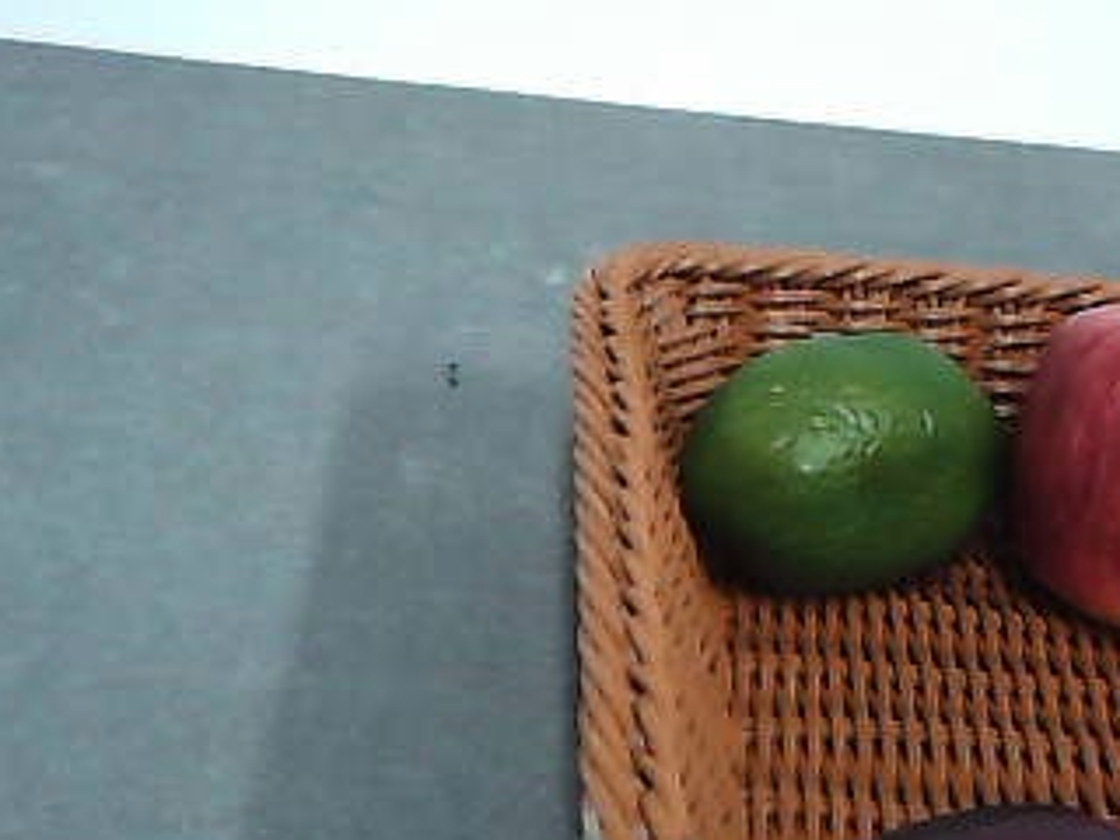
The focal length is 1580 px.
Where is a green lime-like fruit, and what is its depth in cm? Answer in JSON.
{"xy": [848, 453], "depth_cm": 33.5}
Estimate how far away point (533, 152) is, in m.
0.652
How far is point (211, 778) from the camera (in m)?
0.310
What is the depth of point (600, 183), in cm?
63.0
